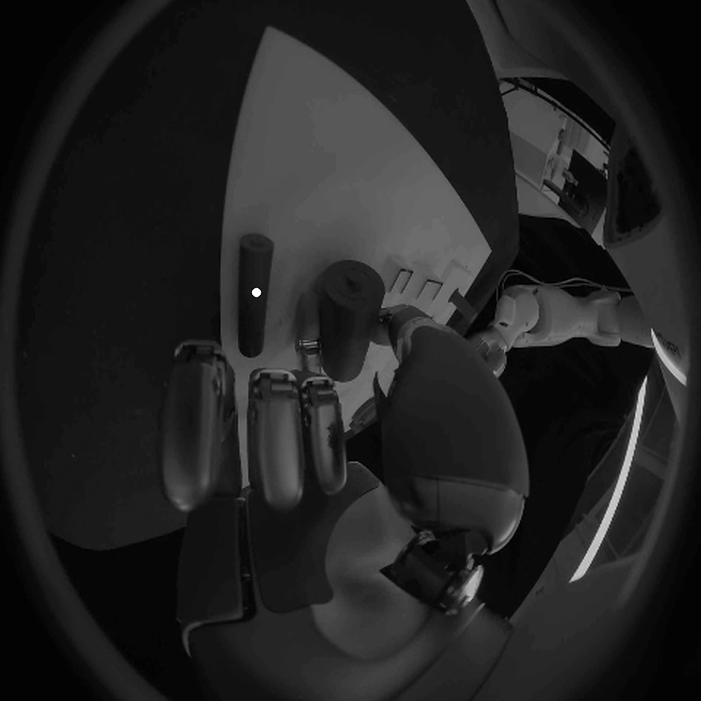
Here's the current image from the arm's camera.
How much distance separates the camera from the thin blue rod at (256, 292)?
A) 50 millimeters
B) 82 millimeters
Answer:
B
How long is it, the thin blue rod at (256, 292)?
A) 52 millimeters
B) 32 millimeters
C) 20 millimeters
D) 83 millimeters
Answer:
A
